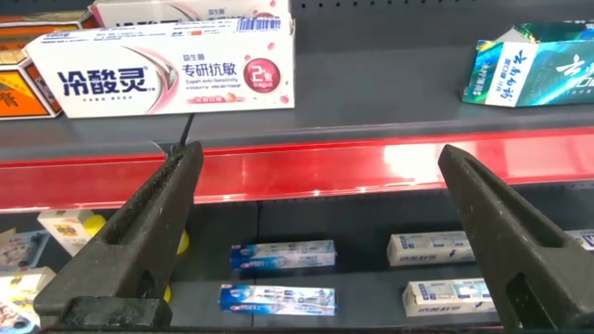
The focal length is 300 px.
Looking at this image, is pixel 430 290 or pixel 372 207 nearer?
pixel 430 290

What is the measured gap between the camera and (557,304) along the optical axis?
0.229 feet

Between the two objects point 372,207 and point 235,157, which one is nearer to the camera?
point 235,157

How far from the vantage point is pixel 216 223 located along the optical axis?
69.2 cm

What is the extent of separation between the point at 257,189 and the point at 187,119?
8.3 cm

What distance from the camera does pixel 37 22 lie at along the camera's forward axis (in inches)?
12.35

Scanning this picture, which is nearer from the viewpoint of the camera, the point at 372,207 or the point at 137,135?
the point at 137,135

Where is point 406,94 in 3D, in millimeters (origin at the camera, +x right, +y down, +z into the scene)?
(97, -67, 265)

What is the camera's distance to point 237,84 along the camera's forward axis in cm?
23.9

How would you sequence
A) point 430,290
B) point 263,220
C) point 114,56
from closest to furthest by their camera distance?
point 114,56
point 430,290
point 263,220

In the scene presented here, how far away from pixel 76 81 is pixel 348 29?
0.304 m

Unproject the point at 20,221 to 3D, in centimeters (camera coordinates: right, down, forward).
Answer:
(-64.5, 11.7, 71.9)

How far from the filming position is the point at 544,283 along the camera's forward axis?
7.3cm

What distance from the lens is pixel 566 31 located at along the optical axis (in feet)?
0.739

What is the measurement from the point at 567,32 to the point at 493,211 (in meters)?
0.224

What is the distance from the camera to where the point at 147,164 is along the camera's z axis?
0.228 meters

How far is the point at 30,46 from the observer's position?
222 millimetres

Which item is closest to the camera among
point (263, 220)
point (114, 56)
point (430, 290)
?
point (114, 56)

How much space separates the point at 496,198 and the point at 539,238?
16 mm

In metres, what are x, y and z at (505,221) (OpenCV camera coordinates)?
(0.060, 0.014, 0.087)

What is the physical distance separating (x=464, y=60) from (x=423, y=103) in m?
0.106

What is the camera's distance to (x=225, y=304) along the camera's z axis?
1.775 feet

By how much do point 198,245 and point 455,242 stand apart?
0.516 meters
